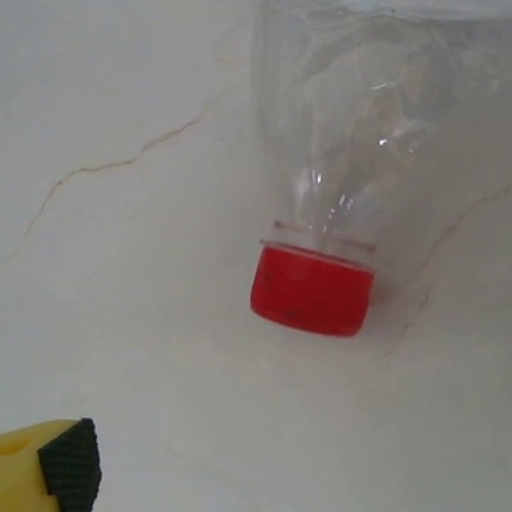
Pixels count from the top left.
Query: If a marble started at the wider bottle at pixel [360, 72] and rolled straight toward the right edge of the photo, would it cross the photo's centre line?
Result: no
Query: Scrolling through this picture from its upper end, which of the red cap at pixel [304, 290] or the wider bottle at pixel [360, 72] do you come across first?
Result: the wider bottle
